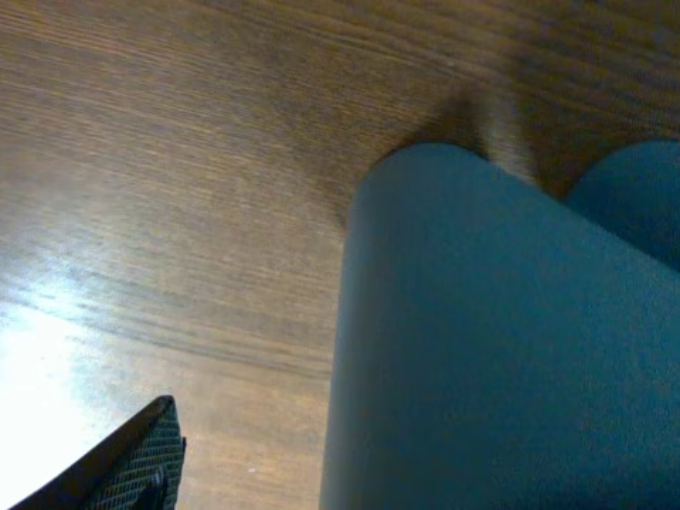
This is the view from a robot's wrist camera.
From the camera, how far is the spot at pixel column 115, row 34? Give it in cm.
The spot at pixel column 115, row 34 sits about 17.8 centimetres away.

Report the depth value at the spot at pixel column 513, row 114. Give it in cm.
19.4 centimetres.

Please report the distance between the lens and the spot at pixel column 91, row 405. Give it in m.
Approximately 0.261 metres.

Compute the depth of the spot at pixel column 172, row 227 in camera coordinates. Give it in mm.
The camera is 213 millimetres from the spot at pixel column 172, row 227.

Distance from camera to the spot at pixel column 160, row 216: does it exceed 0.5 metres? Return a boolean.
False

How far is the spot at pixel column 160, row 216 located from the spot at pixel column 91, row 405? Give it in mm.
Somewhere around 134 millimetres.

